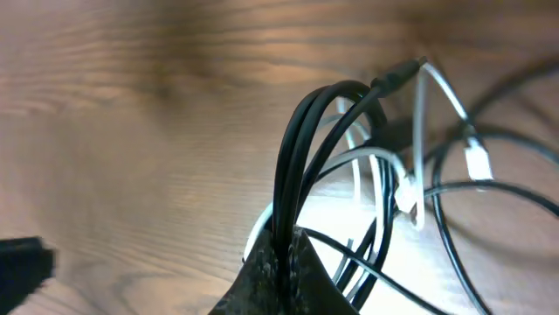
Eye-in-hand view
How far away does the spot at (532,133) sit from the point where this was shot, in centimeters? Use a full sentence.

The z-distance from the camera to the spot at (532,133) is 16.6 centimeters.

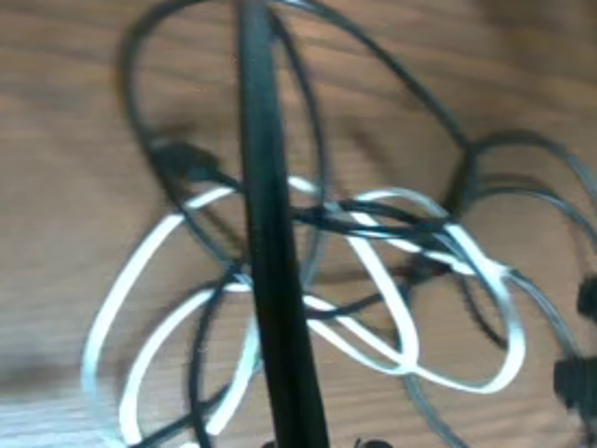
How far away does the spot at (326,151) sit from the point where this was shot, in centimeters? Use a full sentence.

The z-distance from the camera to the spot at (326,151) is 33.0 centimeters.

